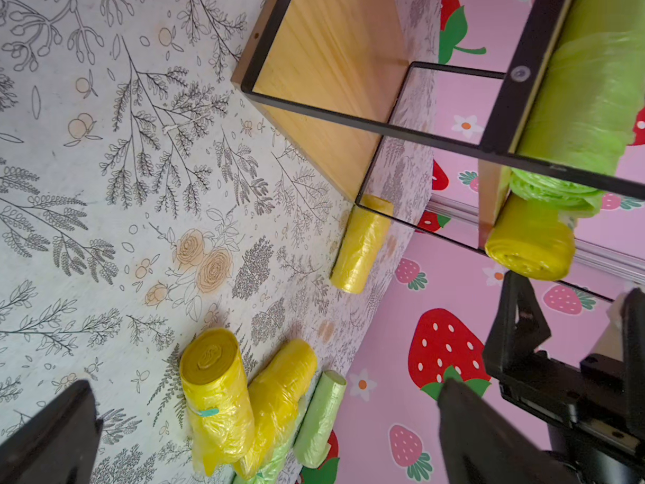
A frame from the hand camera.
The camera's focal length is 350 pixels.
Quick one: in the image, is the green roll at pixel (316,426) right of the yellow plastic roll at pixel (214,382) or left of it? Right.
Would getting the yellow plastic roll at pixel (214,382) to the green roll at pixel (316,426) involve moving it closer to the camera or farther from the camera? Farther.
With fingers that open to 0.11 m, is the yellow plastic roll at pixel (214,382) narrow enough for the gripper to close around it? Yes.
